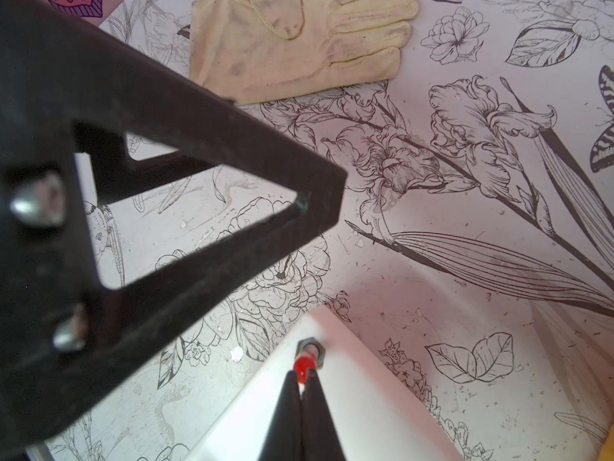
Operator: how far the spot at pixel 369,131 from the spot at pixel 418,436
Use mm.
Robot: About 230 millimeters.
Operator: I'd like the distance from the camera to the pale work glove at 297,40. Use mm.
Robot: About 297 millimeters.
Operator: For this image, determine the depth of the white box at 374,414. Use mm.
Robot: About 129 millimeters.
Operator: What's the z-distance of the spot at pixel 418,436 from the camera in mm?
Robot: About 125 millimeters.
